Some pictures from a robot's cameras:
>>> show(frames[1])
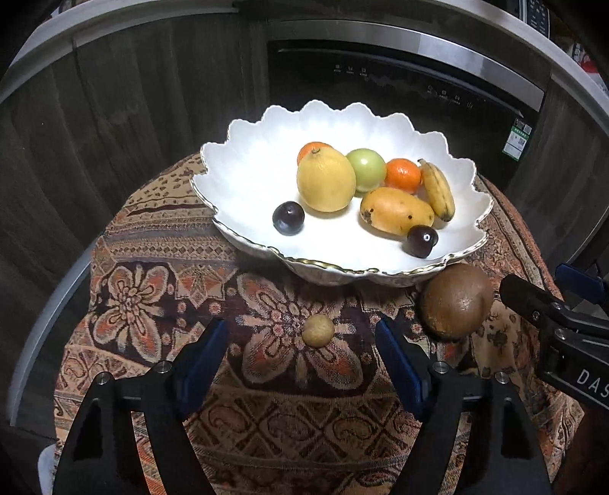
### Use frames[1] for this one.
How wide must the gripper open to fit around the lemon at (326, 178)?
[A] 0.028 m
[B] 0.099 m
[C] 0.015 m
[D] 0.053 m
D

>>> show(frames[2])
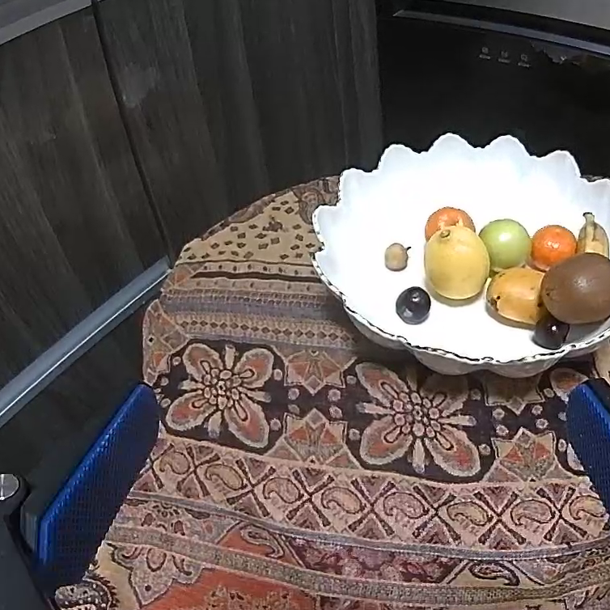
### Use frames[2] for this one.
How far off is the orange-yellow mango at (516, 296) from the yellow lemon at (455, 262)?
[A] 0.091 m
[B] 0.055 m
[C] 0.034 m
B

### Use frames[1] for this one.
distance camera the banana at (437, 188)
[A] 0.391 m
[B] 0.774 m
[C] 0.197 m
C

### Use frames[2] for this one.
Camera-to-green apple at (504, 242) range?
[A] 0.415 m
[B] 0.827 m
A

